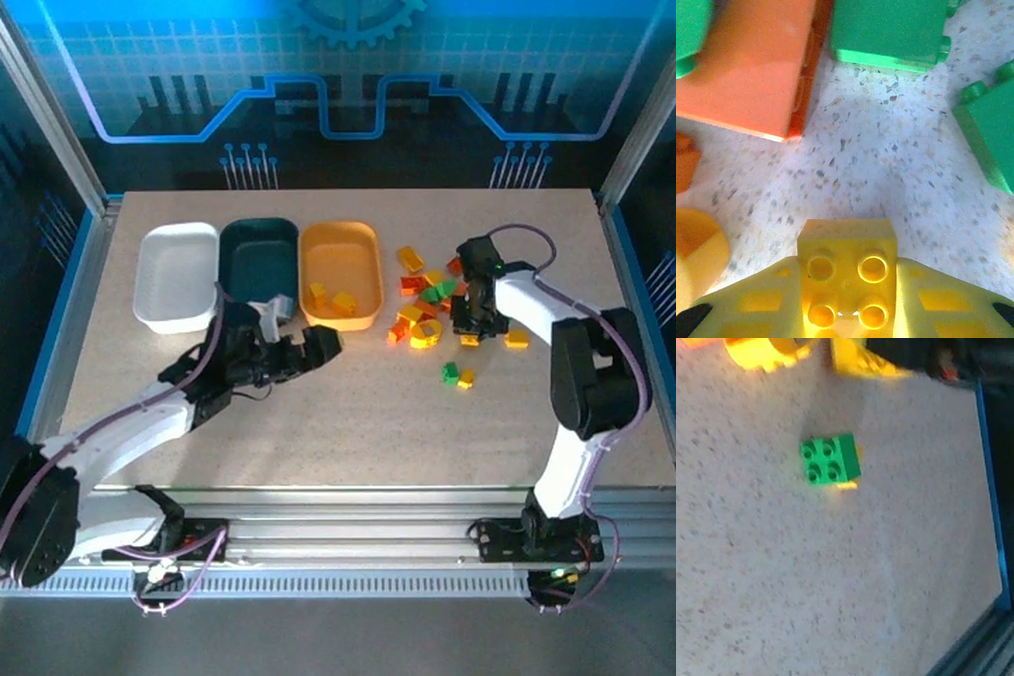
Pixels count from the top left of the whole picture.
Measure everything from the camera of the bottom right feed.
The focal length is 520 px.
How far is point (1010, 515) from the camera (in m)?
0.716
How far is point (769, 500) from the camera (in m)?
0.323
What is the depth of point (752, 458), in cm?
31.5
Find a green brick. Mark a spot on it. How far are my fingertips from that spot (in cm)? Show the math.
Where the fingertips would meet: pixel (817, 644), depth ≈ 9.3 cm
Green brick: pixel (830, 458), depth ≈ 34.3 cm
Forward = object depth - fingertip depth = 34.3 - 9.3 = 25.0 cm
Right of the fingertips ≈ 1.2 cm
Down from the fingertips ≈ -3.2 cm
Total distance = √(forward² + right² + down²) = √(25.0² + 1.2² + (-3.2)²) = 25.2 cm
